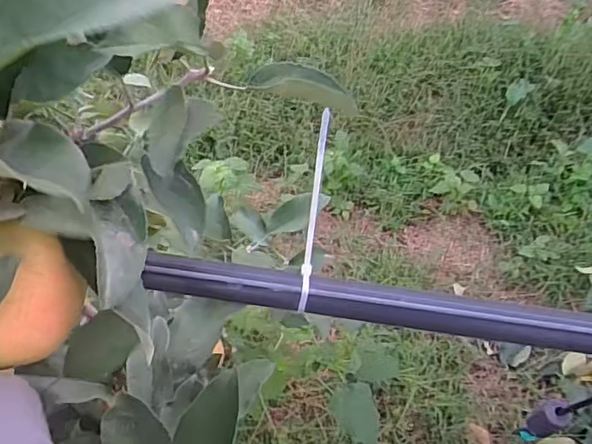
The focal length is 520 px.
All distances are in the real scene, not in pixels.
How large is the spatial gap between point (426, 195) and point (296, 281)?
124.3cm

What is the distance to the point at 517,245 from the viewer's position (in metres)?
1.391

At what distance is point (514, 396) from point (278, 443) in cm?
56.1

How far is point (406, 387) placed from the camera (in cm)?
106.7

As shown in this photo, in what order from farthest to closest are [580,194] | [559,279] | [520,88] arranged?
[520,88] → [580,194] → [559,279]

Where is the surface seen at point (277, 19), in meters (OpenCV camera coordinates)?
(-0.066, -0.723, 1.877)

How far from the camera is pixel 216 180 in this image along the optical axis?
4.108 feet

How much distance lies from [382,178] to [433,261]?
29.1 centimetres

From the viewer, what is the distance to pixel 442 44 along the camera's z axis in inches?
69.19

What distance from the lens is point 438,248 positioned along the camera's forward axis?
1.417m

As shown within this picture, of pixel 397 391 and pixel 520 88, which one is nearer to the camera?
pixel 397 391

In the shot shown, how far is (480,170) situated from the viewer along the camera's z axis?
155.7 cm

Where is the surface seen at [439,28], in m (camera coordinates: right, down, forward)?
(0.489, -0.660, 1.796)

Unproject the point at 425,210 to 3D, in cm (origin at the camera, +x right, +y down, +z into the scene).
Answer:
(36.9, -3.3, 149.3)

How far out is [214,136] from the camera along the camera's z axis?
1.587 m

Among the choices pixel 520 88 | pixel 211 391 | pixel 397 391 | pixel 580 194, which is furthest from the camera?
pixel 520 88

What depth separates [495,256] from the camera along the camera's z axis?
1395mm

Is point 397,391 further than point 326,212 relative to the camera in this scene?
No

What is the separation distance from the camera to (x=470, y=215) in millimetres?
1487

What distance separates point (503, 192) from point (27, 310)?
1437 millimetres

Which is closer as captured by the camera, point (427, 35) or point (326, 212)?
point (326, 212)

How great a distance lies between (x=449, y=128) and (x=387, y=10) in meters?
0.652

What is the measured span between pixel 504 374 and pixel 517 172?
639 mm
